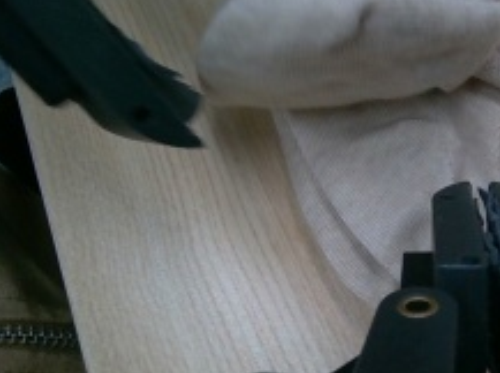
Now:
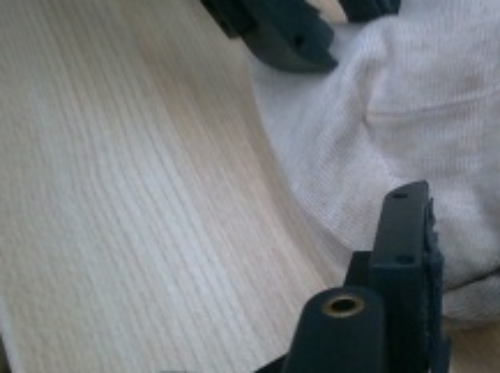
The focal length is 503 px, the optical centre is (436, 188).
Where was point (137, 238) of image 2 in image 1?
[232, 317]
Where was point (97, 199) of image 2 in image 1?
[191, 272]
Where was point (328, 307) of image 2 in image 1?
on the gripper
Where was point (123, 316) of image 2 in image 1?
out of view
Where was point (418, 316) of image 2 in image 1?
on the gripper
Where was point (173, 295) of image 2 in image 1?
out of view
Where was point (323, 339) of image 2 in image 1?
on the gripper
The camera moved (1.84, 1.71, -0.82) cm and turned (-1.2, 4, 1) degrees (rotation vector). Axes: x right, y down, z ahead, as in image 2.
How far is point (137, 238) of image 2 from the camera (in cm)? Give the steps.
Match in image 1: (232, 317)
Lens distortion: small
Corrected for the turn = (232, 317) rotated by (1.2, -4, -1) degrees = (193, 314)
Parallax in y = 314 - 238 = 76 px
Pixels from centre = 314 - 188 = 126 px
Depth = (focal length · move down - pixels from centre · move ahead) / parallax = (503 · 1.71 - 126 · (-0.82)) / 76 = (860.13 - (-103.32)) / 76 = 963.45 / 76 = 12.7 cm
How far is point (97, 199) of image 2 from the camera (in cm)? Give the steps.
Match in image 1: (191, 272)
Lens distortion: small
Corrected for the turn = (191, 272) rotated by (1.2, -4, -1) degrees = (148, 269)
Parallax in y = 269 - 199 = 70 px
Pixels from centre = 269 - 188 = 81 px
Depth = (focal length · move down - pixels from centre · move ahead) / parallax = (503 · 1.71 - 81 · (-0.82)) / 70 = (860.13 - (-66.42)) / 70 = 926.55 / 70 = 13.2 cm
